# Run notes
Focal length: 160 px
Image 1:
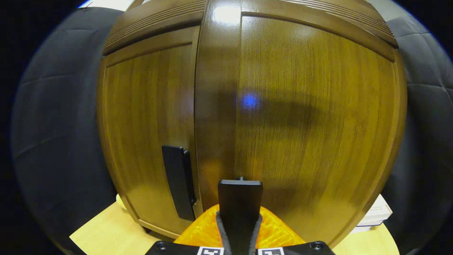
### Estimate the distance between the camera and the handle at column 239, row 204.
10 centimeters

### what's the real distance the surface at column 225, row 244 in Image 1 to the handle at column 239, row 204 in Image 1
4 centimeters

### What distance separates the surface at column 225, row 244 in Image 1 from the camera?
6 centimeters

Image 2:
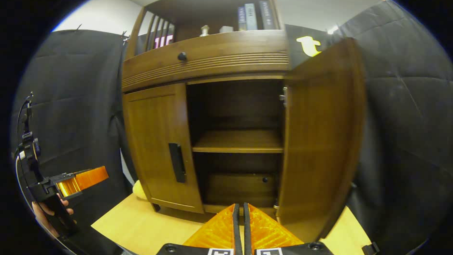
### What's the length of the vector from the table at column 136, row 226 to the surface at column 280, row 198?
59 centimeters

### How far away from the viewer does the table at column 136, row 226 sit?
44 centimeters

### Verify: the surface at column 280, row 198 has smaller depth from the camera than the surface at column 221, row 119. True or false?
true

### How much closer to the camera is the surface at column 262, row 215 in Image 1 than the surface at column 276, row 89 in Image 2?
57 centimeters

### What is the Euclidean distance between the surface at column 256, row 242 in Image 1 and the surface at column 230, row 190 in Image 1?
5 centimeters

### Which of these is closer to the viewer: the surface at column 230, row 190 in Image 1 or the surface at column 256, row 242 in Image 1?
the surface at column 256, row 242 in Image 1

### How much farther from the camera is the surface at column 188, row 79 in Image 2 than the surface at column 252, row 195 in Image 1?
31 centimeters

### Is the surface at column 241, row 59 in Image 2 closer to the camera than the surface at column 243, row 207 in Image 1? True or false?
false

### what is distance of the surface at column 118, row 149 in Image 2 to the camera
97 centimeters

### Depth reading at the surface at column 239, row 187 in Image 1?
10 centimeters

